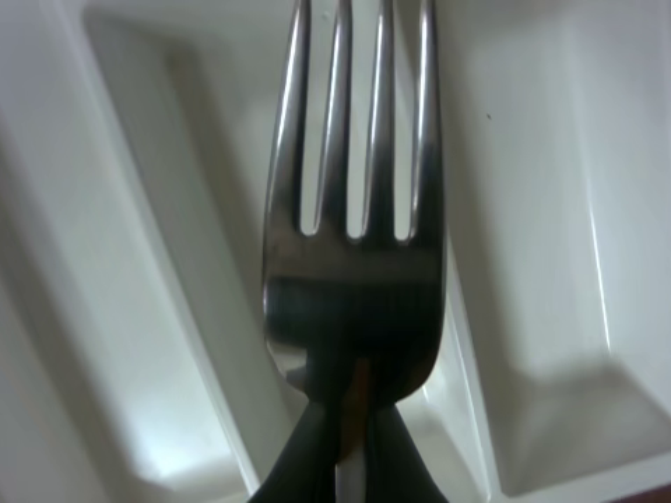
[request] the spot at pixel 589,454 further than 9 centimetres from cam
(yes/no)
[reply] yes
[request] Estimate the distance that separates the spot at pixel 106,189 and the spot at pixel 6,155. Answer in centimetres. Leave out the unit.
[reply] 4.4
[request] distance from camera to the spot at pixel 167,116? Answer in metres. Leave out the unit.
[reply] 0.189
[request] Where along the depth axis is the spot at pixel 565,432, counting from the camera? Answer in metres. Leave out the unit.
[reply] 0.222
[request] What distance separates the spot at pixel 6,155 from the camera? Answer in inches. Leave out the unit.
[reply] 8.0
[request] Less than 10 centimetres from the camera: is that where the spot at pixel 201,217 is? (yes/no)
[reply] no
